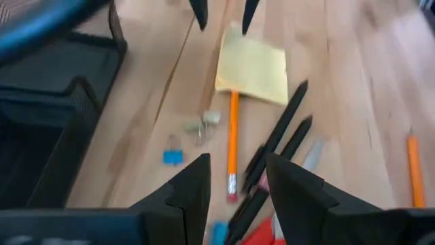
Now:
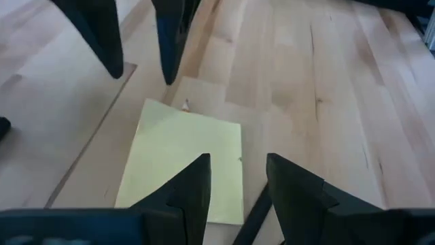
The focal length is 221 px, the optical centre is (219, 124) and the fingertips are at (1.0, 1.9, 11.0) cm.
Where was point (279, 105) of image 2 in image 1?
[300, 42]
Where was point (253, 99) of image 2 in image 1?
[281, 35]
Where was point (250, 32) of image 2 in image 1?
out of view
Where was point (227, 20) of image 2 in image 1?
out of view
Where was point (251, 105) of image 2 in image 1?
[281, 40]
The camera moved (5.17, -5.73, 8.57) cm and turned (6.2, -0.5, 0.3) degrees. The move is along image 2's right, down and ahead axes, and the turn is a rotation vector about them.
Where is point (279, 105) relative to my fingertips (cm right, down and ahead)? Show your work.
Same point in image 1: (300, 42)
Lens distortion: small
With the camera's turn undone = (300, 42) rotated by (-6.2, 0.5, -0.3) degrees = (299, 68)
Shift in y = 68 − 105 = -37 px
Pixels from centre = 68 − 124 = -56 px
Depth = (focal length × move down − pixels from centre × move ahead) ÷ shift = (221 × (-5.73) − (-56) × 8.57) ÷ (-37) = (-1266.33 − (-479.92)) ÷ (-37) = -786.41 ÷ (-37) = 21.3 cm
Right of the camera = (x − centre x) × depth ÷ focal length = (279 − 219) × 21.3 ÷ 221 = 5.8 cm
Down from the camera = (y − centre y) × depth ÷ focal length = (105 − 124) × 21.3 ÷ 221 = -1.8 cm
Offset = (right, down, depth) − fingertips = (5.8, -1.8, 21.3) − (1.0, 1.9, 11.0) = (4.8, -3.7, 10.3) cm
Between the fingers? no
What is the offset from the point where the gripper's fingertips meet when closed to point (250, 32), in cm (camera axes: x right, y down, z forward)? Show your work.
Same point in image 1: out of view, so can't triangulate
Depth ≈ 27.2 cm
Right of the camera = (x − centre x) × depth ÷ focal length = (250 − 219) × 27.2 ÷ 221 = 3.8 cm
Down from the camera = (y − centre y) × depth ÷ focal length = (32 − 124) × 27.2 ÷ 221 = -11.3 cm
Offset = (right, down, depth) − fingertips = (3.8, -11.3, 27.2) − (1.0, 1.9, 11.0) = (2.8, -13.2, 16.2) cm
Between the fingers? no
